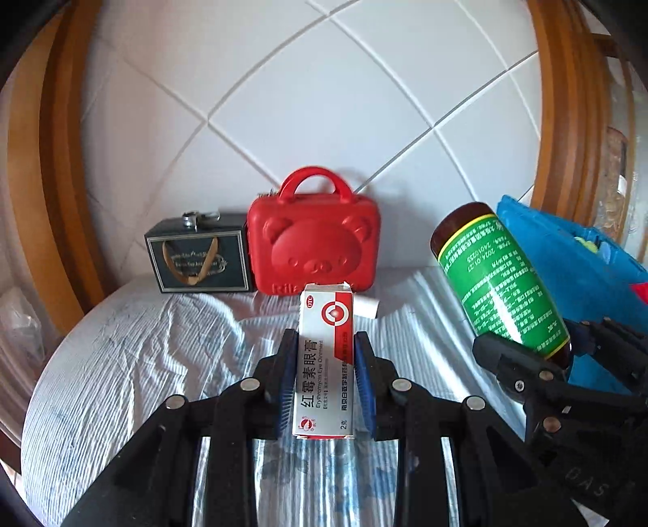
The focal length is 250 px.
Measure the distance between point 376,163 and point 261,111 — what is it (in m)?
0.323

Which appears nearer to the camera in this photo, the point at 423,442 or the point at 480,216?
the point at 423,442

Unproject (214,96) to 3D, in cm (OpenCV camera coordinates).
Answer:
(-27.0, -44.0, 45.3)

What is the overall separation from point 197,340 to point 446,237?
19.56 inches

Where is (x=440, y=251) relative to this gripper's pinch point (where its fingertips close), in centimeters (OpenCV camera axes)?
(6.8, -4.8, 0.2)

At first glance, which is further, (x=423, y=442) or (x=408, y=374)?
(x=408, y=374)

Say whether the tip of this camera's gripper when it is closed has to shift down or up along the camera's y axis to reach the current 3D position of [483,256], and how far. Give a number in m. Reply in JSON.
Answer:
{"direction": "up", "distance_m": 0.044}

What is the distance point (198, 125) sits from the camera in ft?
1.592

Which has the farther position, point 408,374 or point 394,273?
point 394,273

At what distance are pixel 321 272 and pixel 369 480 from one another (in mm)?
411

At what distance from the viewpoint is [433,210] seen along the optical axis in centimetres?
67.2

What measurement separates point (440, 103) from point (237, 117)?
0.539 meters

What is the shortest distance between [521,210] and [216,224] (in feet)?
2.160

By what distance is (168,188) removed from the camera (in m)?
0.553

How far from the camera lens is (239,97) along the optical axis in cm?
46.6

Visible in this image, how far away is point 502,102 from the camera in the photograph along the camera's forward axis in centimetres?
49.3

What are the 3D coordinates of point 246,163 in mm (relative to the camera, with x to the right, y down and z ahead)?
(-196, -278, 557)

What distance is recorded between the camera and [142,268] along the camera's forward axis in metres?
0.660

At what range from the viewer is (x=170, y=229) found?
0.516 meters

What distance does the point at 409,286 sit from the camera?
657 millimetres

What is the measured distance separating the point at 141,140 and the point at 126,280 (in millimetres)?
479

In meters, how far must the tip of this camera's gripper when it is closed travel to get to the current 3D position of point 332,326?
0.018

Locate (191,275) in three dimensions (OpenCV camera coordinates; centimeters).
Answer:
(-33.3, 0.2, 56.3)

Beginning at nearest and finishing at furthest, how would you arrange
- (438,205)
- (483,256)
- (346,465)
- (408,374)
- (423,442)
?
1. (423,442)
2. (483,256)
3. (346,465)
4. (408,374)
5. (438,205)

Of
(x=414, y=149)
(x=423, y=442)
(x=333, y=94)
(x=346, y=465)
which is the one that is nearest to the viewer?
(x=423, y=442)

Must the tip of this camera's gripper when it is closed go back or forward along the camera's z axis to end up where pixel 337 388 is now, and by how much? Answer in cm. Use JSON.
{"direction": "back", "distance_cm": 2.9}

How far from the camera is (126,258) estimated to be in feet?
2.072
